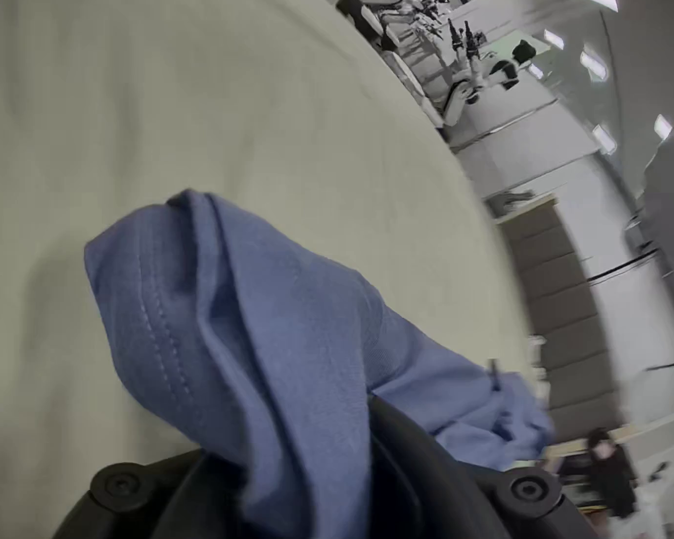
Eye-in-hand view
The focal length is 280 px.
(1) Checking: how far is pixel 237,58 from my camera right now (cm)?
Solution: 19.1cm
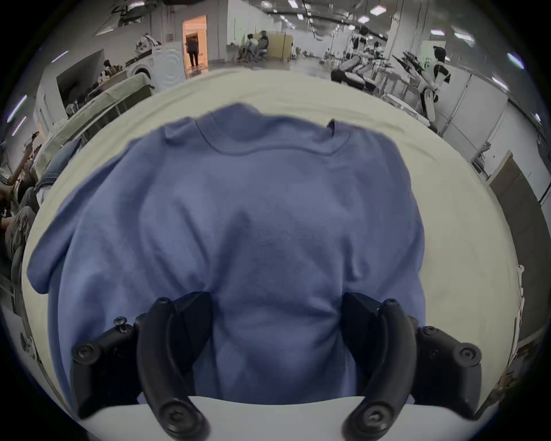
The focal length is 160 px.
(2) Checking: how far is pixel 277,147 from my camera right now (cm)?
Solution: 16.6cm
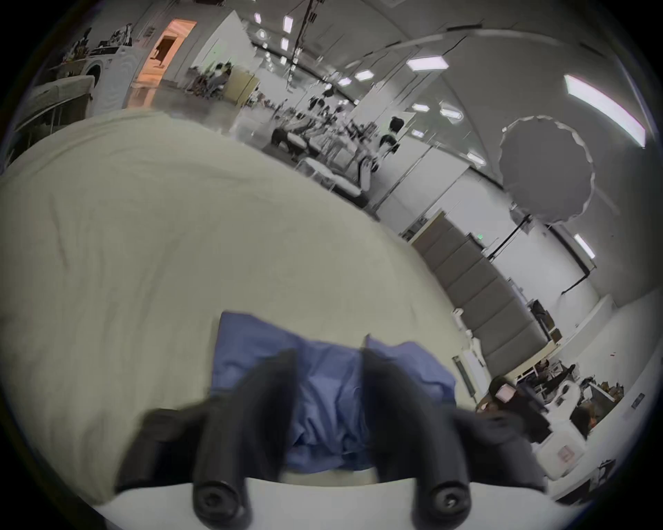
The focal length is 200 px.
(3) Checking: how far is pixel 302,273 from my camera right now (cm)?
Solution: 38.8cm
